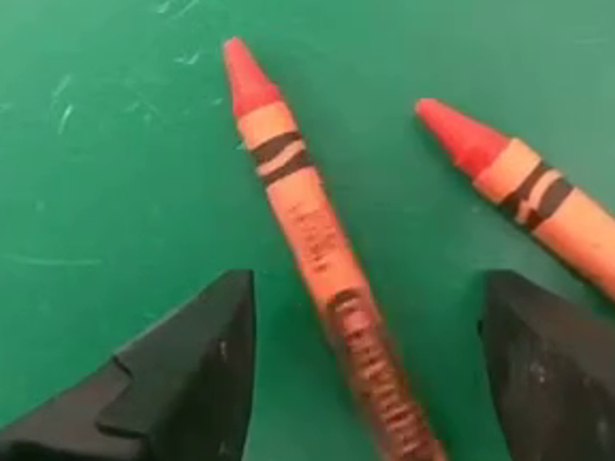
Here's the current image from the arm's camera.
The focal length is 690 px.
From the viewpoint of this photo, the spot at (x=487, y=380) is 10.7 centimetres away.
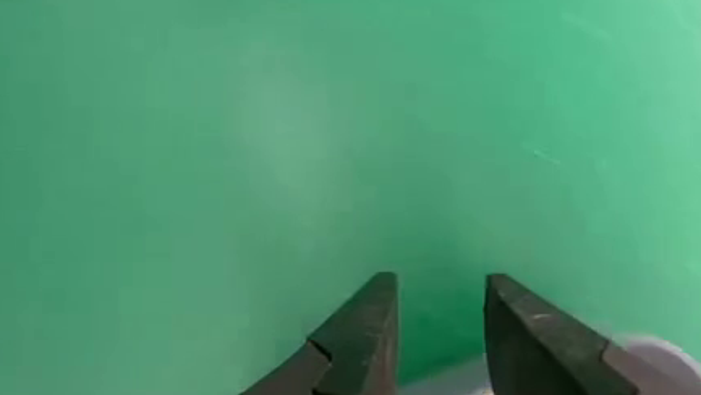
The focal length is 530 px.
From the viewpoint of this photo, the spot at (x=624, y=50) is 25.9 centimetres away.
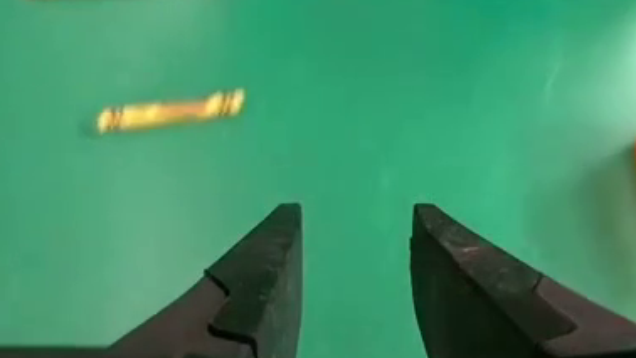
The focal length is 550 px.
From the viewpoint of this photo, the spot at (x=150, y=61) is 31.4 centimetres away.
